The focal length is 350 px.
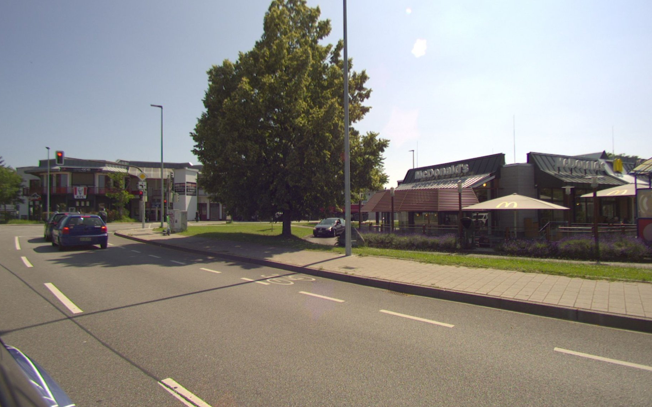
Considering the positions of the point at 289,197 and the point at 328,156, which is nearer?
the point at 328,156

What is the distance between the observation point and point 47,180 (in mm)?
49749

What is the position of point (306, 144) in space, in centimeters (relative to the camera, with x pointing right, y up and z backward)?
(-77, 222, -1363)

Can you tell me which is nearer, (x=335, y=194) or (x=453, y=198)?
(x=335, y=194)

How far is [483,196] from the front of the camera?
29088 mm

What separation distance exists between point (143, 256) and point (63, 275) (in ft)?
11.9

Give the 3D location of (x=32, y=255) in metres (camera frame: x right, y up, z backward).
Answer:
(-9.92, -1.72, -11.79)

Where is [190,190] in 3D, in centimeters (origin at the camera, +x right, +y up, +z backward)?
(-2025, 189, -5259)

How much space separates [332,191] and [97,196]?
154ft

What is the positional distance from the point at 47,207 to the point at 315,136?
53.1 m

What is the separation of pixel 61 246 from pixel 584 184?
2754 centimetres

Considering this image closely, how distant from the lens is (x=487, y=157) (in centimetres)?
2441

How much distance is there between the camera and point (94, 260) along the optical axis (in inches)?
423

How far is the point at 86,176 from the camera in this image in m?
49.9

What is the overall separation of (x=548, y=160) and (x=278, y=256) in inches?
818

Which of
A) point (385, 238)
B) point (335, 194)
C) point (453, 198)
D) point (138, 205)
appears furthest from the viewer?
point (138, 205)

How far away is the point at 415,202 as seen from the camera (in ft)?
73.3

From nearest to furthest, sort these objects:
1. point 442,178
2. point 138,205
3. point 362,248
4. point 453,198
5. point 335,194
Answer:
1. point 362,248
2. point 335,194
3. point 453,198
4. point 442,178
5. point 138,205

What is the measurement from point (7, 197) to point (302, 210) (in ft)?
163

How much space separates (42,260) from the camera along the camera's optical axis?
10.5 meters

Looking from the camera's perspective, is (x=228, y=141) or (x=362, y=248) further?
(x=228, y=141)

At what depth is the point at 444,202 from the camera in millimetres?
21574

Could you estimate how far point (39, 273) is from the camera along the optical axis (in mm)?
8271
